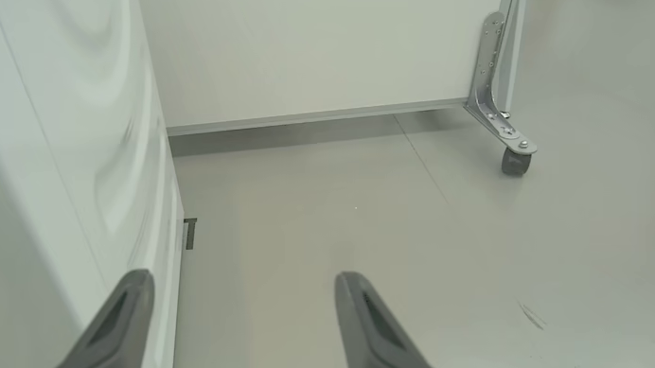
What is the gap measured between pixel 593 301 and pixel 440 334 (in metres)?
0.218

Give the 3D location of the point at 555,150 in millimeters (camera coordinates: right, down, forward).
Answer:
(432, -59, 1023)

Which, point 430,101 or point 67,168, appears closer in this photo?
point 67,168

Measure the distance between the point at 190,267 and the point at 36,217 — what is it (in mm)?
497

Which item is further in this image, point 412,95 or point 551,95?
point 551,95

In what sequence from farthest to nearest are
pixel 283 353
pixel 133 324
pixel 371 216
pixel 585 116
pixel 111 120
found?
1. pixel 585 116
2. pixel 371 216
3. pixel 283 353
4. pixel 111 120
5. pixel 133 324

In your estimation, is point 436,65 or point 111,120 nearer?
point 111,120

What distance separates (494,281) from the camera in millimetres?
713

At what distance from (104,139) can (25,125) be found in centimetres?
14.1

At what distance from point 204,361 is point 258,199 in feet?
1.206

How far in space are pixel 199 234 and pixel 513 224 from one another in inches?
20.26

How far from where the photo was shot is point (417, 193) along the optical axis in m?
0.894

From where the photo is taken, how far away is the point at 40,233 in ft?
0.739

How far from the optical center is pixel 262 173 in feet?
3.064

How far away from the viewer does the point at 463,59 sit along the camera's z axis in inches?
39.66

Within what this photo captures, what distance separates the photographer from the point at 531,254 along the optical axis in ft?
2.500

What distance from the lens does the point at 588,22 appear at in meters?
1.710

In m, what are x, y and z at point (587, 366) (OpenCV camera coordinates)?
(0.306, 0.219, 0.598)

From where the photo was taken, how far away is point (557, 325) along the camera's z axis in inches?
25.54

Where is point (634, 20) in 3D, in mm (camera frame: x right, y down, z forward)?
(945, -505, 1719)

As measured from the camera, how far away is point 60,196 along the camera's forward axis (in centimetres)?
25.6

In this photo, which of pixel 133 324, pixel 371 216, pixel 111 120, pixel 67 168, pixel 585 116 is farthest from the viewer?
pixel 585 116

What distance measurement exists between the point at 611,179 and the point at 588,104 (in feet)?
1.036
